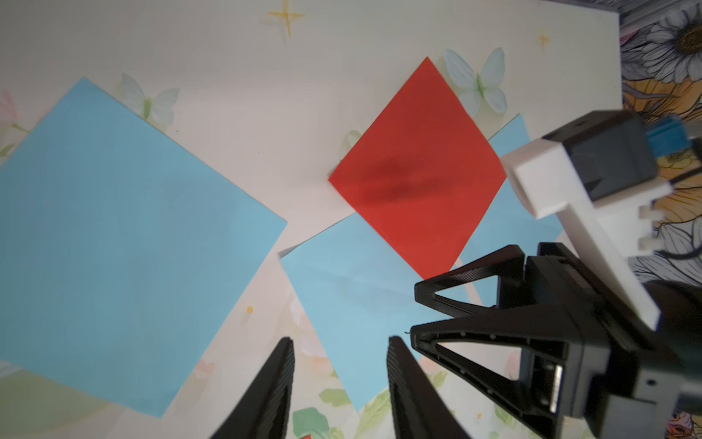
Camera distance of the point at (256, 355)?
Answer: 23.9 cm.
How far back from the lens is the point at (441, 160)?
Answer: 30.7 cm.
how far between the point at (613, 162) and the point at (158, 306)
Answer: 31.0 cm.
